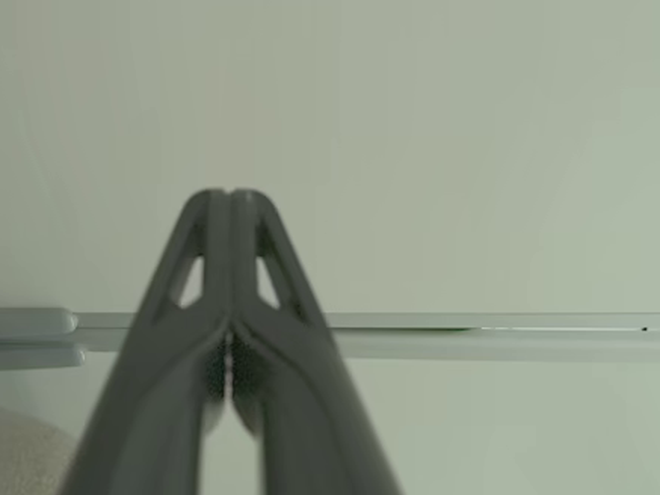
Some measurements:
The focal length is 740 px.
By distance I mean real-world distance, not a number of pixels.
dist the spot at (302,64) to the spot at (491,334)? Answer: 405 mm
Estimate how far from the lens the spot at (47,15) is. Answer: 658 mm
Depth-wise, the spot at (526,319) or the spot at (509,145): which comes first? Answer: the spot at (509,145)
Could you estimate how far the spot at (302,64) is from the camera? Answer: 704 mm
